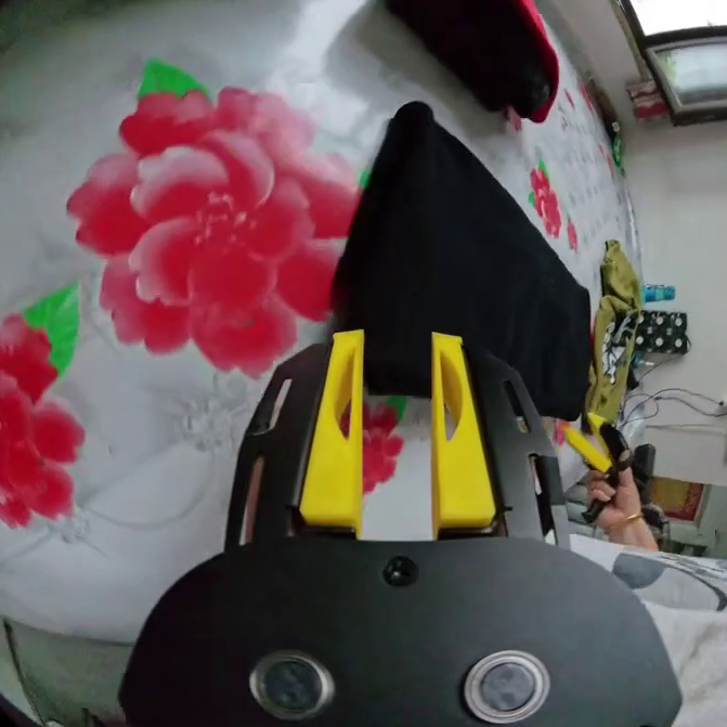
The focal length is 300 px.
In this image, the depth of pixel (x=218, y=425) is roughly 21.0cm.
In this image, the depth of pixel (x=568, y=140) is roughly 65.6cm.
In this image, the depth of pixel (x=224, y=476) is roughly 21.3cm.
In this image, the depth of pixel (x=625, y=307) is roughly 79.1cm.
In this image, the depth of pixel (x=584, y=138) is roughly 80.2cm.
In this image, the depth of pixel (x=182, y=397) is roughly 19.4cm.
